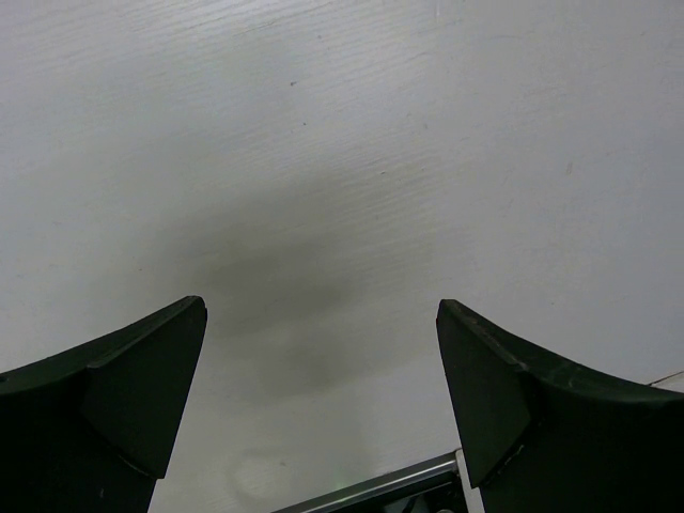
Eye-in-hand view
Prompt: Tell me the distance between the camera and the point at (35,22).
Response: It's roughly 7.4 inches from the lens.

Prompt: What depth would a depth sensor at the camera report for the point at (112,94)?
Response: Estimated at 8.0 inches.

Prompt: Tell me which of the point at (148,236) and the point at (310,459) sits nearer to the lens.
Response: The point at (148,236).

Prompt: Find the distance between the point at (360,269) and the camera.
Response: Maybe 10.2 inches.

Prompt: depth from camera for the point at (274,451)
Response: Estimated at 12.1 inches.

